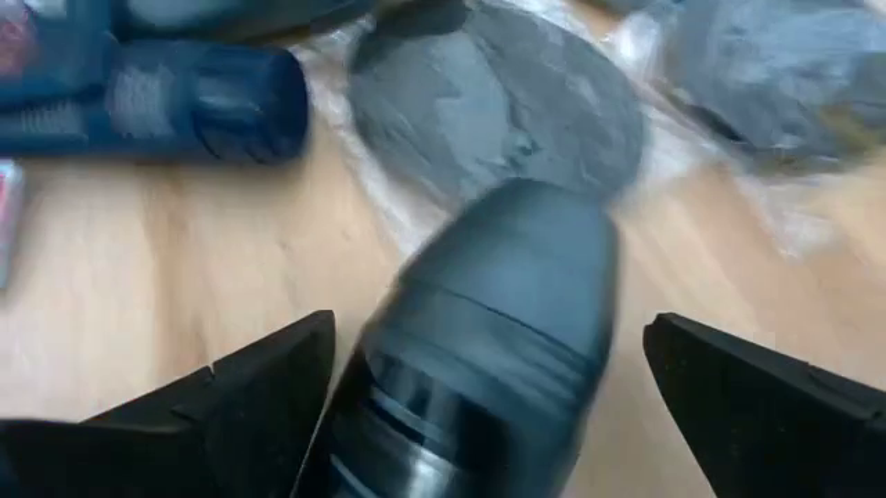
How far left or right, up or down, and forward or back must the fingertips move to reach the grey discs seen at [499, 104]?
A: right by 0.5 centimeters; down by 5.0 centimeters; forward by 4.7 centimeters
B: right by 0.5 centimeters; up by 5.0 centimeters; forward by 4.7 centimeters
B: right by 0.5 centimeters; up by 5.0 centimeters; forward by 4.7 centimeters
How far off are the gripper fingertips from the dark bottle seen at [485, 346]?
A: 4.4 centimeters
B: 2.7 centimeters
B: 2.7 centimeters
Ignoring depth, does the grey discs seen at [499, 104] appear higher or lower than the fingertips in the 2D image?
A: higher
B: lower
A: higher
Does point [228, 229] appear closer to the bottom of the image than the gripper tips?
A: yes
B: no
B: no
